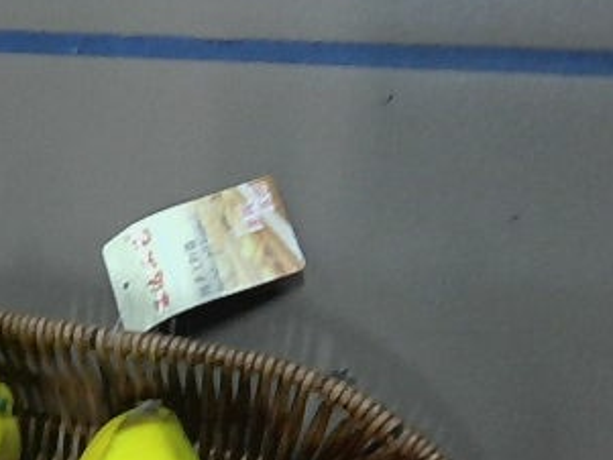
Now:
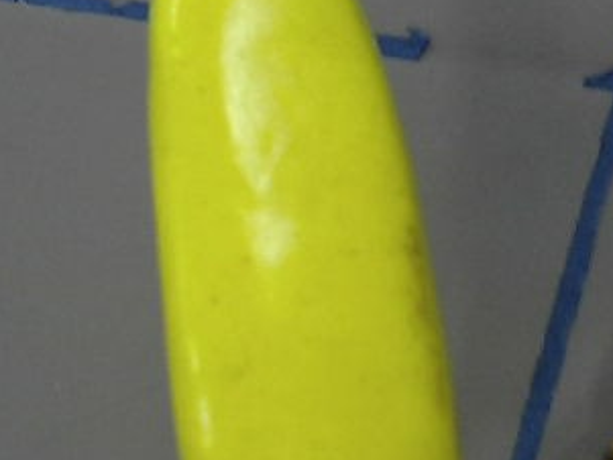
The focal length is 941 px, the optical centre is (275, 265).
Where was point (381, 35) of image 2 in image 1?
out of view
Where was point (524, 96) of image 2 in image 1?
out of view
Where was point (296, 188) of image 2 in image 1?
out of view
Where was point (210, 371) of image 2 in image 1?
out of view
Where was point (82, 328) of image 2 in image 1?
out of view
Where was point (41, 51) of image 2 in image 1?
out of view
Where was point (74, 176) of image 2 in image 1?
out of view
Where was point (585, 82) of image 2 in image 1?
out of view
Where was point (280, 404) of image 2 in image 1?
out of view
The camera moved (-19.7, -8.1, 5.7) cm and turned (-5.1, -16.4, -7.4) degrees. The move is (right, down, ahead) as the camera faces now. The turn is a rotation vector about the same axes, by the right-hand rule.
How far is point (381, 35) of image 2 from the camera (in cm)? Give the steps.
In image 1: out of view, so can't triangulate
Estimated depth: about 43.0 cm
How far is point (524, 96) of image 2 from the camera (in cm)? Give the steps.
In image 1: out of view, so can't triangulate
Estimated depth: about 39.7 cm
